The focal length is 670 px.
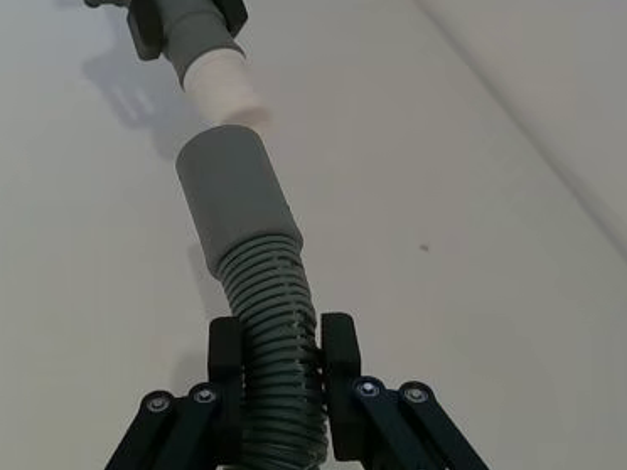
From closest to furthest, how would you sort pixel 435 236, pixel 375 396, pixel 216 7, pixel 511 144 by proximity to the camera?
1. pixel 375 396
2. pixel 216 7
3. pixel 435 236
4. pixel 511 144

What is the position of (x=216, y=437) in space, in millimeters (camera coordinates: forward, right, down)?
(146, -21, 44)

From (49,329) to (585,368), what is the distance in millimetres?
291

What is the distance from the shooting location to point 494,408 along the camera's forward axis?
355 millimetres

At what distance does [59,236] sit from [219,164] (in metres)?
0.172

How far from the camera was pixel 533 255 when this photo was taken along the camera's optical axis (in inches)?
16.97

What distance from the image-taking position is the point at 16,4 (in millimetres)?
403

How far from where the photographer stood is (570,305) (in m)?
0.415

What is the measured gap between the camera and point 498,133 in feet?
1.641

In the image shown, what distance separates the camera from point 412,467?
0.436ft

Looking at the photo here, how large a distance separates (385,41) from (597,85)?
15.7 cm

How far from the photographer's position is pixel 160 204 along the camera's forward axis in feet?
1.156

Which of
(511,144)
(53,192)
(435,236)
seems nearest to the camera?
(53,192)

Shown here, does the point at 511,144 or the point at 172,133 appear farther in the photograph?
the point at 511,144

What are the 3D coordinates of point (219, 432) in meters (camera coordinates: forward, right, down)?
(0.146, -0.021, 0.043)

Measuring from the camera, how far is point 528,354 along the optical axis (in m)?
0.382

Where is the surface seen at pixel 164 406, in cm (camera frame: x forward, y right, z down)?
(14.5, -3.3, 3.8)

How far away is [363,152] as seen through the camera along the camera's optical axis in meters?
0.435

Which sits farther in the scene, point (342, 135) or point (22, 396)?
point (342, 135)

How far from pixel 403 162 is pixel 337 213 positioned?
0.246 ft

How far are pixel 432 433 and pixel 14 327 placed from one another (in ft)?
0.702

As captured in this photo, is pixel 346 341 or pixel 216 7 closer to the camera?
pixel 346 341

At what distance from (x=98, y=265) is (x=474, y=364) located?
0.668 feet
